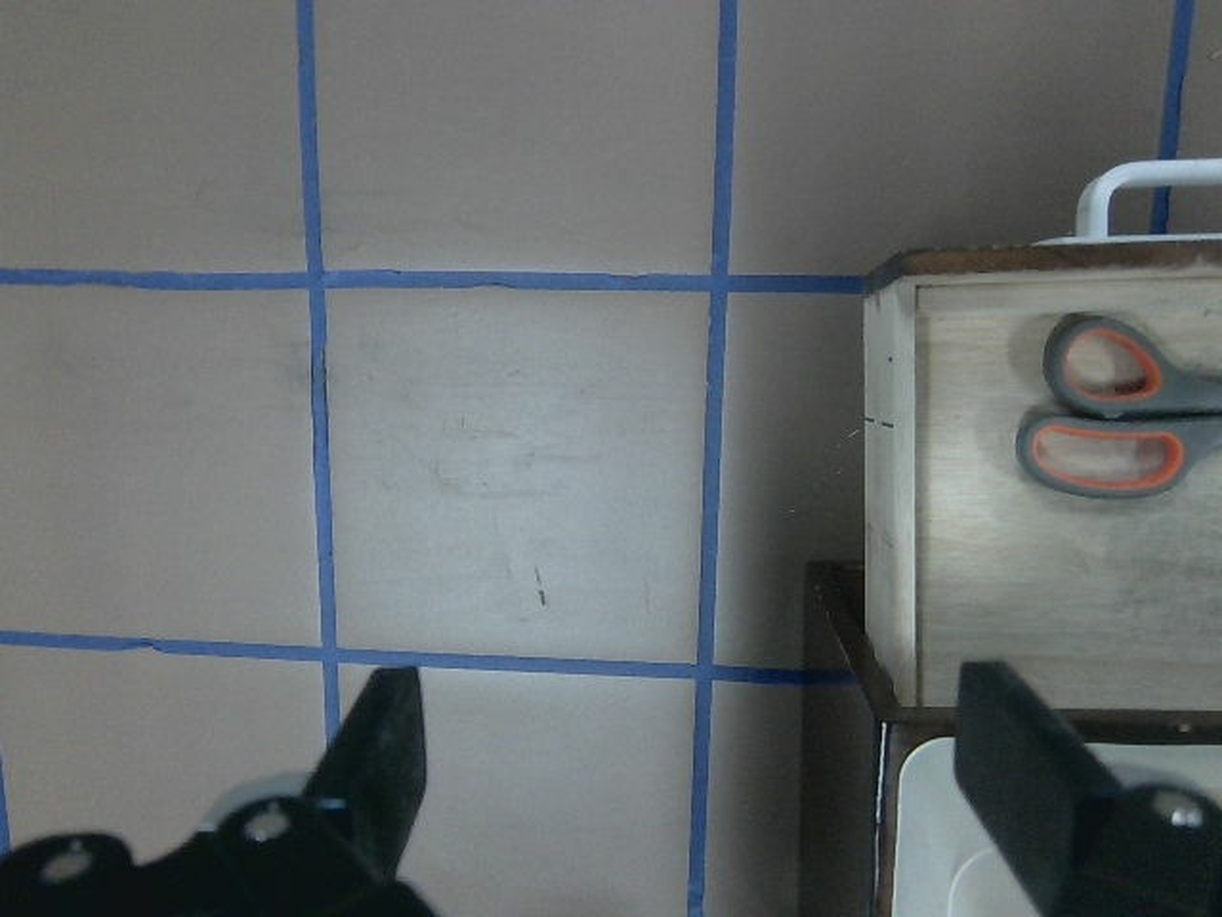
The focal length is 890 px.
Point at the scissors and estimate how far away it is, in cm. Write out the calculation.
Pixel: (1142, 421)
Endpoints: (1101, 495), (1151, 341)
Span in pixels = √((1151 - 1101)² + (495 - 341)²) = 162 px
True span ≈ 7.0 cm
Depth = focal length · true span / span in pixels = 890 · 7.0 / 162 = 38.5 cm
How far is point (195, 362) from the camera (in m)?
0.546
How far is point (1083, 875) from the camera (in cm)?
8.0
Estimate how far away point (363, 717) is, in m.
0.125
